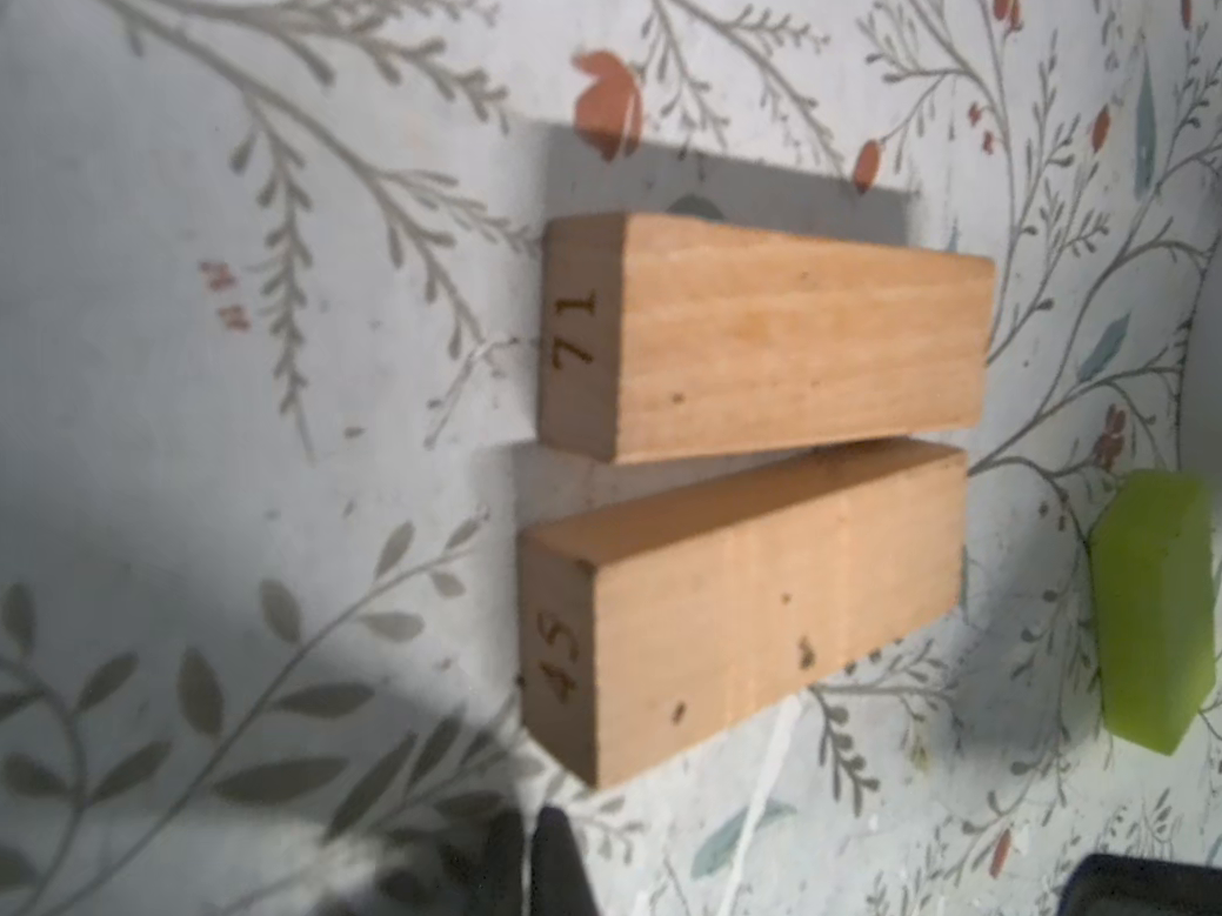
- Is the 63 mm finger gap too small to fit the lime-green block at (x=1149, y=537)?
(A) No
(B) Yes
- A
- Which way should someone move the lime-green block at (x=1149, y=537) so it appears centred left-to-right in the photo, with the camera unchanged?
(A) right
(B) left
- B
